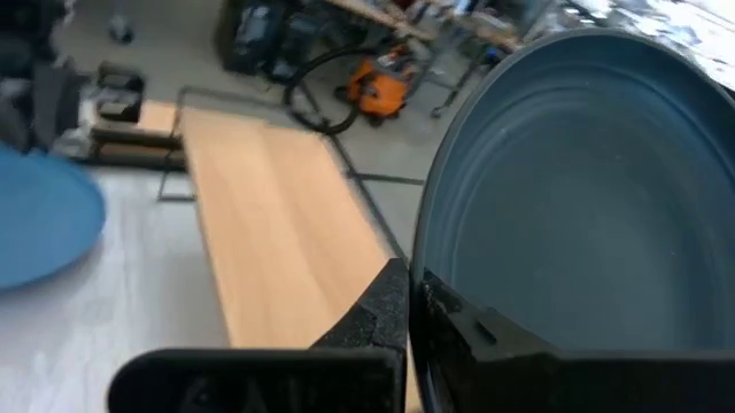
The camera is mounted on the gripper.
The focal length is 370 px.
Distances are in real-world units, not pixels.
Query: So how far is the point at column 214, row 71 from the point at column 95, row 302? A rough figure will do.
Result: 2.35 m
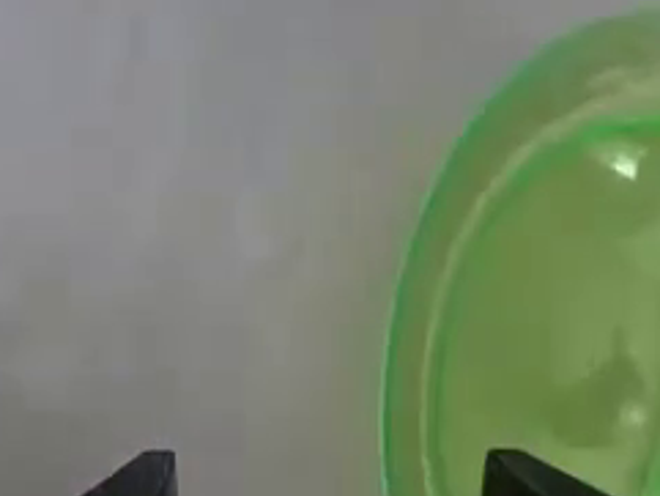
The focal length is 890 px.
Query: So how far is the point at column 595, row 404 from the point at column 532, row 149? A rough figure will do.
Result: 0.06 m
